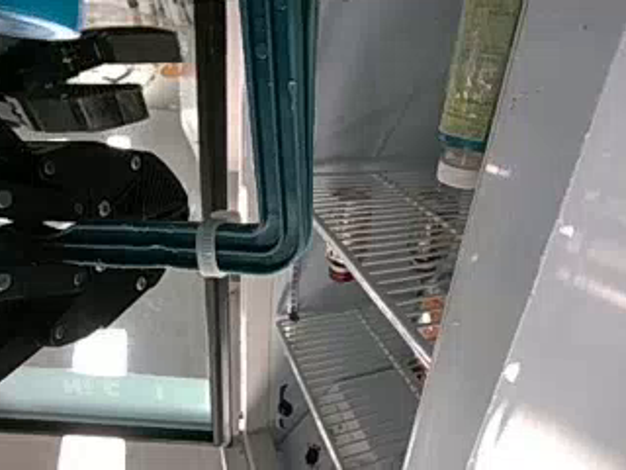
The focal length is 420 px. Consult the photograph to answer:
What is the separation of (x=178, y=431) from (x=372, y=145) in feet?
2.211

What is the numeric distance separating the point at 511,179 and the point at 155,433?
0.887m

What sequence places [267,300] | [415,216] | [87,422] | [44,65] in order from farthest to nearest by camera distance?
1. [87,422]
2. [267,300]
3. [415,216]
4. [44,65]

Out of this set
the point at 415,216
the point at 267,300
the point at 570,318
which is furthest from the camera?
the point at 267,300

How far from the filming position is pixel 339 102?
636 mm

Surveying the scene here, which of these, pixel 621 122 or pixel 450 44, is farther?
pixel 450 44

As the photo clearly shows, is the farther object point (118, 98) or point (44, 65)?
point (44, 65)

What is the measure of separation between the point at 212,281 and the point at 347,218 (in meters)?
0.253

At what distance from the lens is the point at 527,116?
155 millimetres

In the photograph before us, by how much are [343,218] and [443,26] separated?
1.126 feet

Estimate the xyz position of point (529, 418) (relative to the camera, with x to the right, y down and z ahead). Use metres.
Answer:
(0.091, 0.077, 0.175)

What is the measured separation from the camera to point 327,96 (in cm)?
62.5

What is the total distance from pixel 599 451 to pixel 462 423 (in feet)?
0.201

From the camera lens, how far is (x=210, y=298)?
70.1 cm

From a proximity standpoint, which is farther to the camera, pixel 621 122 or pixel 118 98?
pixel 118 98

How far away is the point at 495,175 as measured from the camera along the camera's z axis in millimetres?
171

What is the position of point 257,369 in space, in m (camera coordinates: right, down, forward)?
(-0.103, 0.248, 0.785)

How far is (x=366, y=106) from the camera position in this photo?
2.146ft

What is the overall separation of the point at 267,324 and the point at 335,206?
0.275 metres

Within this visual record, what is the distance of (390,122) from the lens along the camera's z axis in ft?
2.237

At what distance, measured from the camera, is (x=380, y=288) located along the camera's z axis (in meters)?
0.369

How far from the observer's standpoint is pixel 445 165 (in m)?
0.349

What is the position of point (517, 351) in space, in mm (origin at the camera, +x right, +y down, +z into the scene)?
(84, 48, 172)
